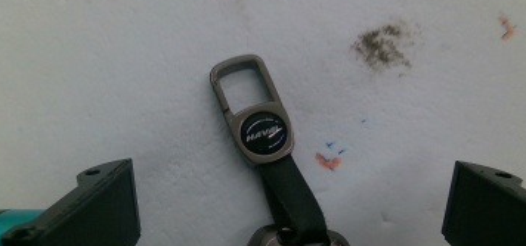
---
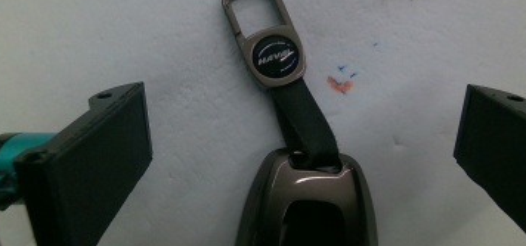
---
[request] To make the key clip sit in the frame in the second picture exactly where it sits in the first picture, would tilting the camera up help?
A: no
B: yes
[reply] B
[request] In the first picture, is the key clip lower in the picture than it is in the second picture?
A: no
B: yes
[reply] B
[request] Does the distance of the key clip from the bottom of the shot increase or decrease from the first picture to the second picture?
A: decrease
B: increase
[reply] B
